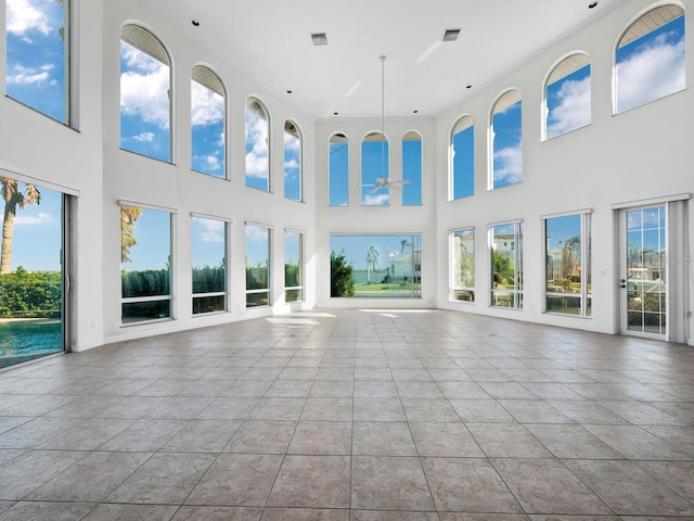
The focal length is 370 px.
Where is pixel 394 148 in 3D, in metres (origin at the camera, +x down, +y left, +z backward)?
(-3.53, -1.48, -11.58)

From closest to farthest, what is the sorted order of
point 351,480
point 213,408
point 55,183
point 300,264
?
point 351,480 < point 213,408 < point 55,183 < point 300,264

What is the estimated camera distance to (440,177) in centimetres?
1123

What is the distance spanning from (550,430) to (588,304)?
217 inches

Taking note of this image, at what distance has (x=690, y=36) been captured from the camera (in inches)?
221

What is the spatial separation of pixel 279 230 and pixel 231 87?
3673 mm

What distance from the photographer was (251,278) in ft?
30.4

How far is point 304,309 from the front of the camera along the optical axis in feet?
35.9

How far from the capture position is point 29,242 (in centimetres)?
485

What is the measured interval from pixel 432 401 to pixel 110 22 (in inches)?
300

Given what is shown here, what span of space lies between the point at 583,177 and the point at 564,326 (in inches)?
120

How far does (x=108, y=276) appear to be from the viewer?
614cm

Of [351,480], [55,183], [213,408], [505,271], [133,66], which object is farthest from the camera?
[505,271]

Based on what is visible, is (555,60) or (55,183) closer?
(55,183)

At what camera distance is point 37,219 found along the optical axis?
4.96 meters

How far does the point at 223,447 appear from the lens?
8.39 feet

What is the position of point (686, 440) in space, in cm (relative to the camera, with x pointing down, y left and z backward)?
(129, -245, -266)

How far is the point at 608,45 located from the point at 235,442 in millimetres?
8735

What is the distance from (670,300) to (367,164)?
8244 millimetres

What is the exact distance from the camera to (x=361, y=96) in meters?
9.98

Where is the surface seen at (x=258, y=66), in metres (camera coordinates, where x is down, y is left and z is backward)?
(-4.57, 2.09, -8.70)

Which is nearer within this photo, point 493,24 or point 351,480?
point 351,480
